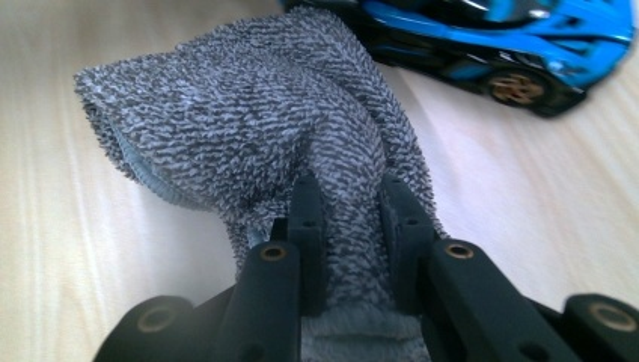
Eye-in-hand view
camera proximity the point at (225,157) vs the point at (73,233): The point at (225,157)
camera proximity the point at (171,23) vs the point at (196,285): The point at (196,285)
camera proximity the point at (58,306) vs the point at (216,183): The point at (216,183)
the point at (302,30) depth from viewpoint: 4.2 inches
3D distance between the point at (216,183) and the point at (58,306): 4.5 inches
